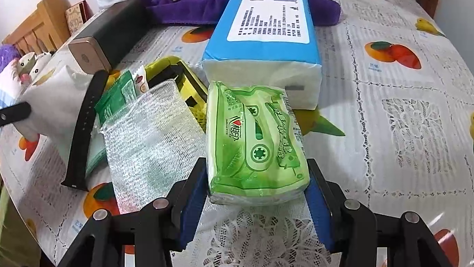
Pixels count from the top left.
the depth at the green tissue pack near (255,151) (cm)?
About 10.3 cm.

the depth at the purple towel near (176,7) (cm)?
About 27.8 cm.

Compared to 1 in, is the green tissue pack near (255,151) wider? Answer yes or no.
Yes.

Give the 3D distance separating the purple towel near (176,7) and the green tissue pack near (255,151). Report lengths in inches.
Somewhere around 10.8 in.

